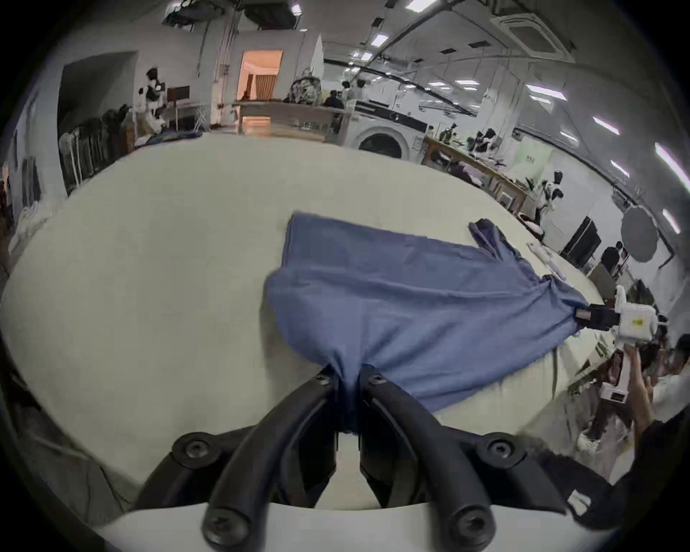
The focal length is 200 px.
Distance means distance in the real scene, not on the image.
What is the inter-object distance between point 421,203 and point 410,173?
33.9 centimetres

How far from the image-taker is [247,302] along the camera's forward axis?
201mm

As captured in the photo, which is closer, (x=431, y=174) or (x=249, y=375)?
(x=249, y=375)

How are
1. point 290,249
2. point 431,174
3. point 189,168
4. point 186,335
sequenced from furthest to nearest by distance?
point 431,174
point 189,168
point 290,249
point 186,335

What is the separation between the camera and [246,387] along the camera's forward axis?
0.148 meters

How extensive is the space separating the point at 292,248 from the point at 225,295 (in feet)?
0.355

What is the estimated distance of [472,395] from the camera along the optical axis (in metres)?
0.161

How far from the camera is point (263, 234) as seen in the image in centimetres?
27.6

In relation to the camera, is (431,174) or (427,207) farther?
(431,174)

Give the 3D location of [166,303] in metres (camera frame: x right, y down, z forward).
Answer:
(-0.195, 0.029, 0.168)

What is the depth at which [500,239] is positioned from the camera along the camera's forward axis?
48.6cm

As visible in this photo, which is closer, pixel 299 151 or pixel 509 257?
pixel 509 257

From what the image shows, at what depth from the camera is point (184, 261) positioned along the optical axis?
0.208 m

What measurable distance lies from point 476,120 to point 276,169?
7415 mm

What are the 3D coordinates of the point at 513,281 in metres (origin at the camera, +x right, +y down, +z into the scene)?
(0.361, 0.011, 0.345)

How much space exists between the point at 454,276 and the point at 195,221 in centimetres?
43.2

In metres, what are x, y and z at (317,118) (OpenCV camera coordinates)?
(-0.209, -1.183, 1.232)

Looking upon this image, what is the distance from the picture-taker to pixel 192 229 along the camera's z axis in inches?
9.63

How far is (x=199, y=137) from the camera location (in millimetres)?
632

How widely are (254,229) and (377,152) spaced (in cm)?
150.0

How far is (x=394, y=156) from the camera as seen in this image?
1440mm

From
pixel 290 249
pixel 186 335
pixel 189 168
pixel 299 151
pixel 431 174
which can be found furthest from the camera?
pixel 431 174

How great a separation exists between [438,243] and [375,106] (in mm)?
1359
